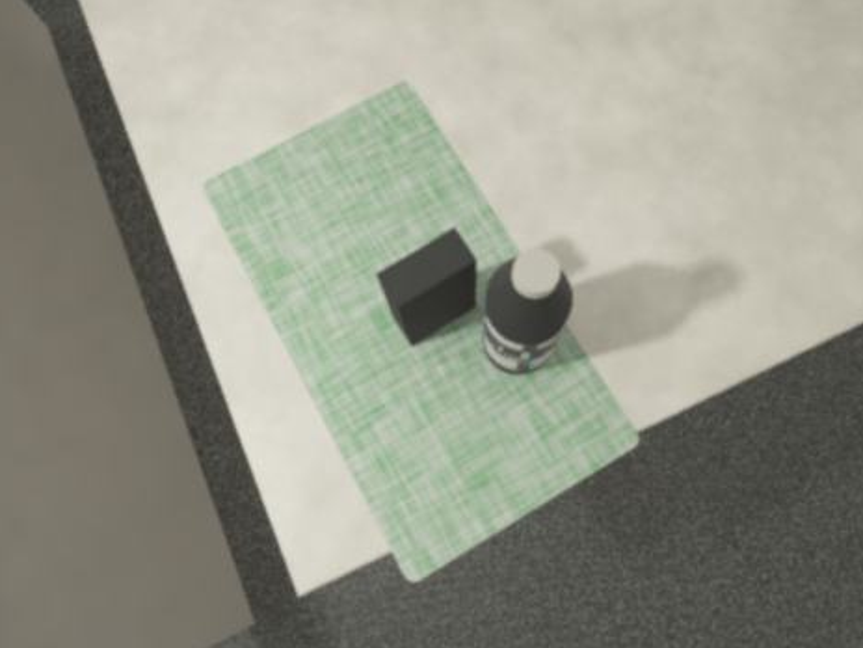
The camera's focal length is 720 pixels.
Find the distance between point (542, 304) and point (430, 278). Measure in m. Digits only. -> 0.092
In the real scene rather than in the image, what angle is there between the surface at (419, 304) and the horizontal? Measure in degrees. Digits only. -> 89
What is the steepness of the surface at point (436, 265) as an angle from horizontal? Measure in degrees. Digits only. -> 0
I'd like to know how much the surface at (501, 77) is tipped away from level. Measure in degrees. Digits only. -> 0
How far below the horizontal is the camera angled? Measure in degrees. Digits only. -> 75
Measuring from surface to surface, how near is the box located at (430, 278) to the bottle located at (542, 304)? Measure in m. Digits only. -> 0.017
